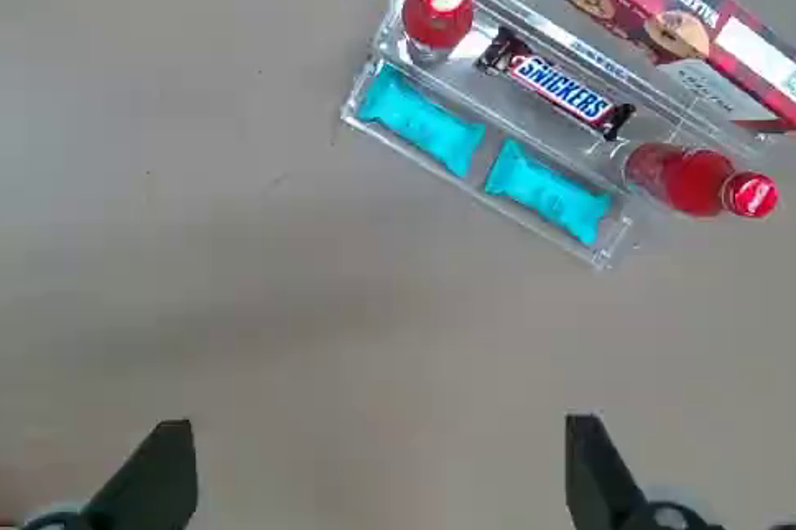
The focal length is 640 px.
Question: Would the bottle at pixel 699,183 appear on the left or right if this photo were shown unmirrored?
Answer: right

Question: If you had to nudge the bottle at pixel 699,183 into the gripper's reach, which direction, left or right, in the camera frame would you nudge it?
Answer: left

